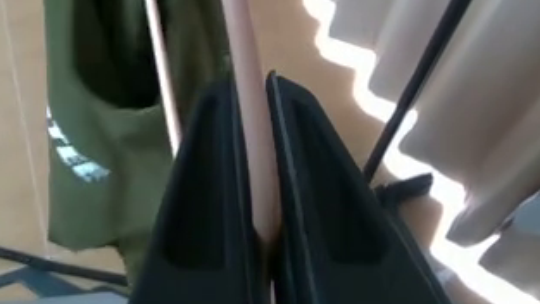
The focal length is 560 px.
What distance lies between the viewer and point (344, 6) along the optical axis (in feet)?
4.133

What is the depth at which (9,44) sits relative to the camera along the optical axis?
1.289 metres

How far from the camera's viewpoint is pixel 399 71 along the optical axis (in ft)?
3.950

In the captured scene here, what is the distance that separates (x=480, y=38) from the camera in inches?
36.02

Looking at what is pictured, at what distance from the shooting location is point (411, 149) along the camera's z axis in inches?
47.84

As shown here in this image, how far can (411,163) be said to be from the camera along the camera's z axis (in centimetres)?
120.8

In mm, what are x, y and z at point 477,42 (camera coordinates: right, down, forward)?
(334, -179, 927)

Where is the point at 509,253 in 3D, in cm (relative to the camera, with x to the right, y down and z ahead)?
(43.5, 18.2, 107.4)

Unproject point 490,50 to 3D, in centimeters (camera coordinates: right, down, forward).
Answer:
(34.5, -16.0, 89.9)

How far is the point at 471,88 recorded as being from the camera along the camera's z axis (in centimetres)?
98.3

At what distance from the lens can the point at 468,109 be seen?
1022mm

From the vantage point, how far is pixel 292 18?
4.855ft
